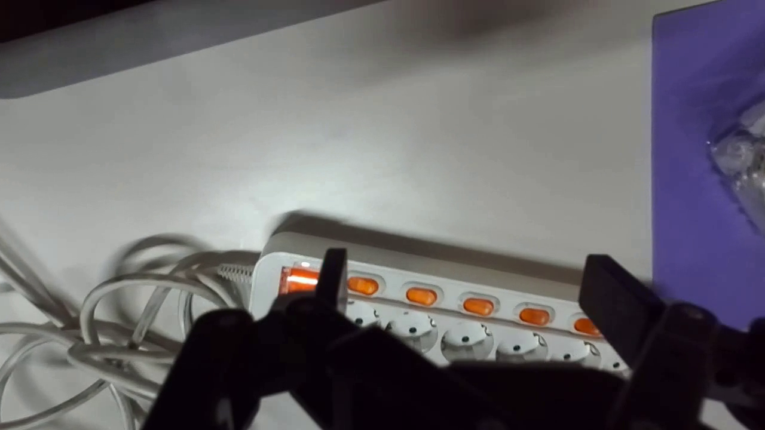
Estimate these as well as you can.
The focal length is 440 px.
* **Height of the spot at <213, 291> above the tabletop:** 2 cm
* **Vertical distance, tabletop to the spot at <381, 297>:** 3 cm
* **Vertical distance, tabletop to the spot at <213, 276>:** 2 cm
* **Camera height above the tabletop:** 30 cm
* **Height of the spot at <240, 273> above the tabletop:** 2 cm
